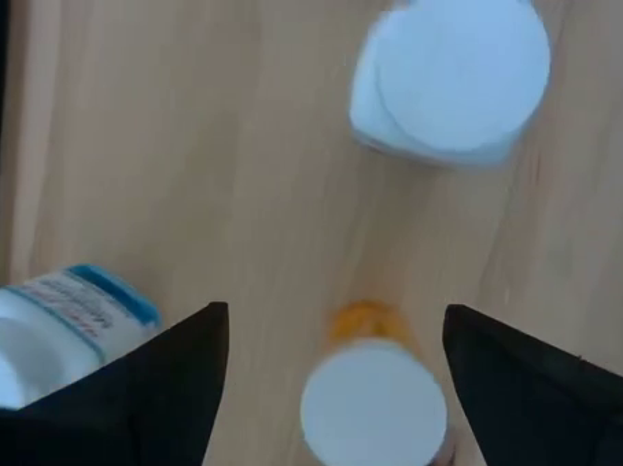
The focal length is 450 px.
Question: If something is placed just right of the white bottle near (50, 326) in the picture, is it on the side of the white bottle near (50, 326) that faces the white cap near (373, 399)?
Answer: yes

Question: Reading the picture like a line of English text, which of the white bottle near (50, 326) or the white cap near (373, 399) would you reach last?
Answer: the white cap

